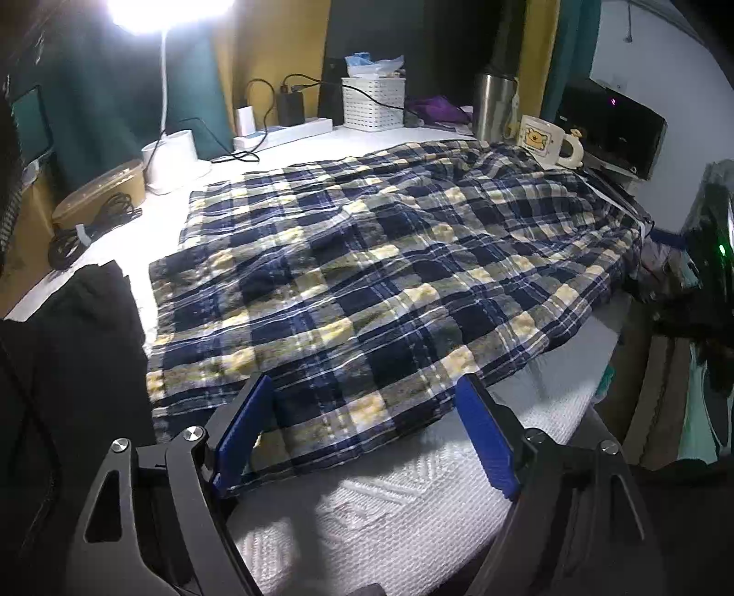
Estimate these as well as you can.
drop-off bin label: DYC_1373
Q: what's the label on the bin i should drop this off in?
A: DYC_1373
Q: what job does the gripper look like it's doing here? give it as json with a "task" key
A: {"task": "handling or folding a piece of fabric laid out on a table"}
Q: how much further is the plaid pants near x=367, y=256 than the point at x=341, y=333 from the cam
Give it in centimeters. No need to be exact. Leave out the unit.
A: 3
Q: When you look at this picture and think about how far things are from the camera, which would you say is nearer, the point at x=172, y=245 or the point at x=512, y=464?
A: point at x=512, y=464
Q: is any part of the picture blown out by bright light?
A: yes, the lamp at the top left is so bright it's washed out to white.
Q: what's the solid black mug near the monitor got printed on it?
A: the mug isn't black, it's a pale cream one with a yellow cartoon character on it.
